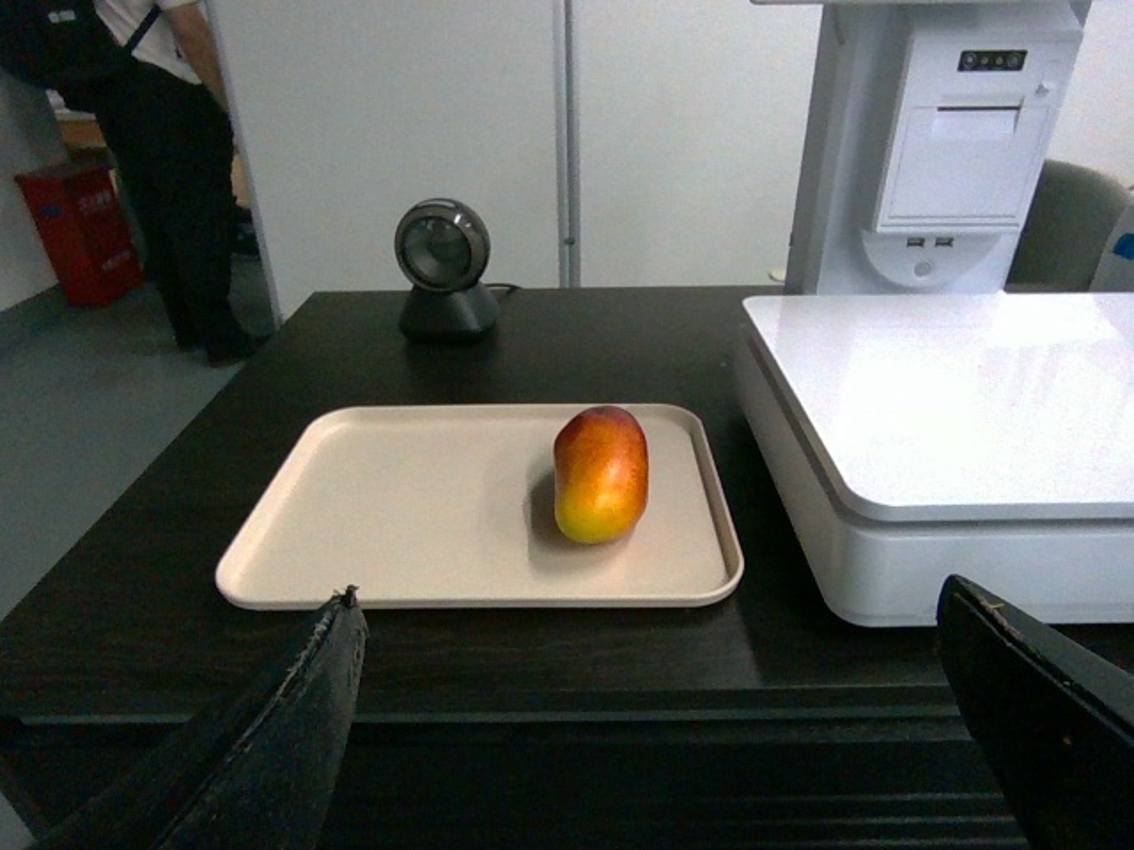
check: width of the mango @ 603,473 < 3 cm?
No
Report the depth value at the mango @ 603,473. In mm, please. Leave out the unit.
421
